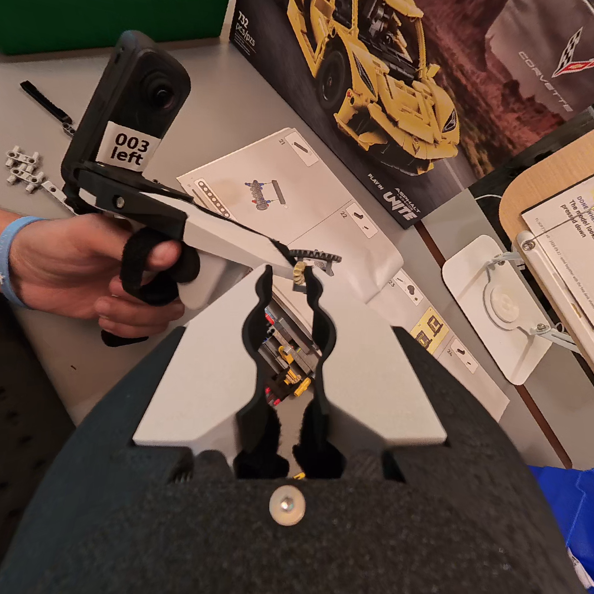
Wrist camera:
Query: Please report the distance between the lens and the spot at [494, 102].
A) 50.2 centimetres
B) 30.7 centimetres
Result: B
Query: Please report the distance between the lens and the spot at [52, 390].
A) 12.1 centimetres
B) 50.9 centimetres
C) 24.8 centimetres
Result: C
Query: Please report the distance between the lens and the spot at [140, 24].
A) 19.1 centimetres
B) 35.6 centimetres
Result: B
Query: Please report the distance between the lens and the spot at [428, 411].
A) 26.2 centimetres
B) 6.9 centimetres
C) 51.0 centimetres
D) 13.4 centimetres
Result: B
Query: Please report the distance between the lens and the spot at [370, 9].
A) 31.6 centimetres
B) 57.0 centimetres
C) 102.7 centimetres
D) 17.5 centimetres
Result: A
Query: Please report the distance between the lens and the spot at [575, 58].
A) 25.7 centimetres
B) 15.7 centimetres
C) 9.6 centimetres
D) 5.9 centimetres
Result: A
